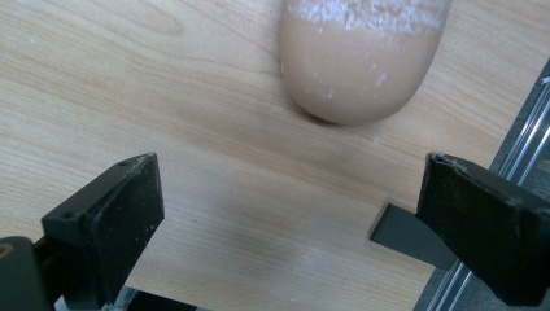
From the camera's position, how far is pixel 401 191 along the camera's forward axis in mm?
133

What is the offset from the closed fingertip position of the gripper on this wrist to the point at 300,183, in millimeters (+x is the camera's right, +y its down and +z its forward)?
(3, 7, 19)

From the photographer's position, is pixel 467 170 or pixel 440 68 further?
pixel 440 68

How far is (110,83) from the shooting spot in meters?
0.120

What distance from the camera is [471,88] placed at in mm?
123

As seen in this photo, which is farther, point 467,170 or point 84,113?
point 84,113

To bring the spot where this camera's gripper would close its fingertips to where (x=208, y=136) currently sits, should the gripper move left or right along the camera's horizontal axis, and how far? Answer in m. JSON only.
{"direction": "left", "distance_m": 0.038}

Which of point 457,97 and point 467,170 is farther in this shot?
point 457,97

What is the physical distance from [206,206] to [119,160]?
44mm

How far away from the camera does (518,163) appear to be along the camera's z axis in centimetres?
13.4

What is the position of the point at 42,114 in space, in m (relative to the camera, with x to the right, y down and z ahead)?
(-0.101, -0.018, 0.122)

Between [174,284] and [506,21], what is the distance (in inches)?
7.60

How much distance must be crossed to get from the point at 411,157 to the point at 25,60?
0.173m

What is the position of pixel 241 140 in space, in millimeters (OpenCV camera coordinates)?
(-15, -7, 126)

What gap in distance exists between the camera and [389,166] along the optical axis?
5.14 inches

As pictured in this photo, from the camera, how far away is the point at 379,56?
0.308ft

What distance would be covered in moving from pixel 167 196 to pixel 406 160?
0.112 meters

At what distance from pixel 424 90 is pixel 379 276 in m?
0.094

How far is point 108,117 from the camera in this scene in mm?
123

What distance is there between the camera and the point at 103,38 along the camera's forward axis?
0.115m

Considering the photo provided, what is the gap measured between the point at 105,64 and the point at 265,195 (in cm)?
8.9

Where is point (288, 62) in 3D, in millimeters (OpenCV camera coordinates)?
(5, -33, 102)

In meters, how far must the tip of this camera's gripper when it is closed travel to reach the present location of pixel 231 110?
0.039

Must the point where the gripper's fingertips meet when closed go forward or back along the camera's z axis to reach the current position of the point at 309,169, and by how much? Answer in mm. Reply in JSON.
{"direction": "forward", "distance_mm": 18}

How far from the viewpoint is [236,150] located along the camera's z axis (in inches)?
5.01
